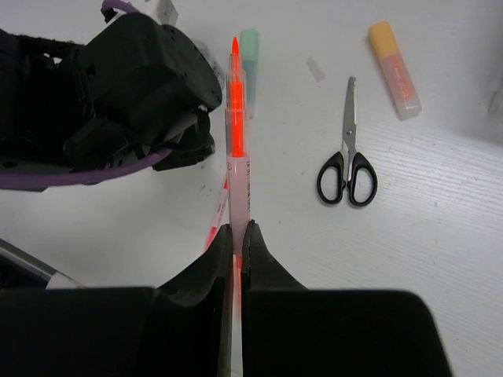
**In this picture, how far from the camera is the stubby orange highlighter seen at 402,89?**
about 0.343 metres

